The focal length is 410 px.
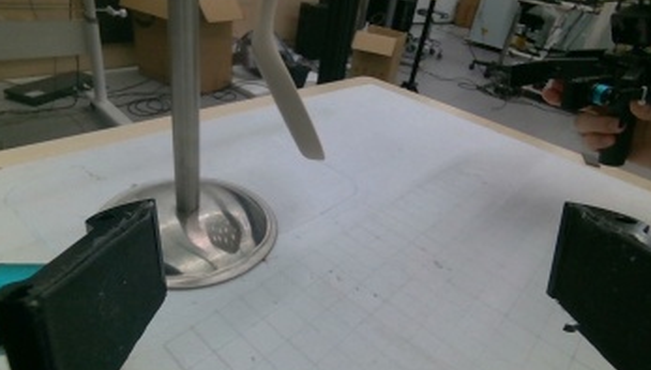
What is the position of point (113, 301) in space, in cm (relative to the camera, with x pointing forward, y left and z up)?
(6.8, 3.6, -2.0)

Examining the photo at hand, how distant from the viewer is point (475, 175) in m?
0.510

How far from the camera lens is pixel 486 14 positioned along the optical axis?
396.9cm

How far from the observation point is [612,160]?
0.418 metres

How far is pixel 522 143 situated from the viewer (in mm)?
637

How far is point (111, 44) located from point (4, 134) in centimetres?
91.8

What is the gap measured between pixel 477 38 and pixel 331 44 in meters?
2.683

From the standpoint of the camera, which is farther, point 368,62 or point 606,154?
point 368,62

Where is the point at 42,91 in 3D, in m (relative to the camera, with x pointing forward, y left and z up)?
(1.930, 1.368, 0.453)

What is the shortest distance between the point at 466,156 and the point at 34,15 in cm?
205.3

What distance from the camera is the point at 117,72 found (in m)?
2.367

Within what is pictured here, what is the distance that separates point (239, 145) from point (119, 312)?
1.382 feet

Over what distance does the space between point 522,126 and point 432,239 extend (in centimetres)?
266.3

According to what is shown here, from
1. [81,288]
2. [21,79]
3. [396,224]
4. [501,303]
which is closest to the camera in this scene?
[81,288]

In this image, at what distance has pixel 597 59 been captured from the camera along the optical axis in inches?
15.52

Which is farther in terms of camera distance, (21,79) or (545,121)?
(545,121)

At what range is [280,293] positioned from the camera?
0.292 meters

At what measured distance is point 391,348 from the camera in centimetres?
26.6

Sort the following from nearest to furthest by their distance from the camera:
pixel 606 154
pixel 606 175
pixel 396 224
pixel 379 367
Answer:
pixel 379 367 < pixel 396 224 < pixel 606 154 < pixel 606 175

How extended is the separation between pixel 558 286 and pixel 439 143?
521 millimetres

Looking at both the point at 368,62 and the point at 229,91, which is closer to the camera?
the point at 229,91

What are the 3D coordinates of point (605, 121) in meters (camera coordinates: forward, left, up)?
(0.396, -0.268, 0.061)

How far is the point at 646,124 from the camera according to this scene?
39.4 centimetres
